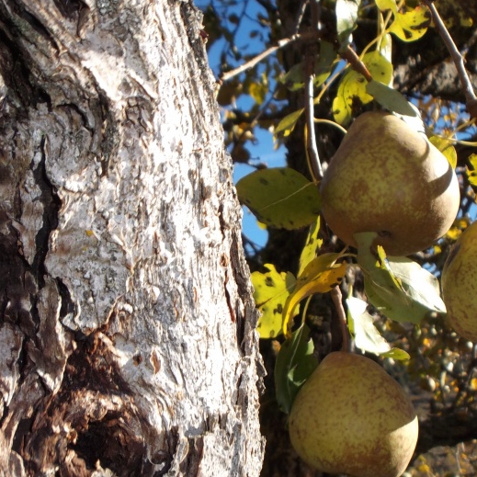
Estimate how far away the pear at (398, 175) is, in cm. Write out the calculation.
Opposite edges: (389, 113), (389, 256)
Real size ≈ 6.2 cm
Size in the image = 256 − 113 = 143 px
Focal length ≈ 690 px
Depth = focal length × real size ÷ size in the image = 690 × 6.2 ÷ 143 = 29.9 cm
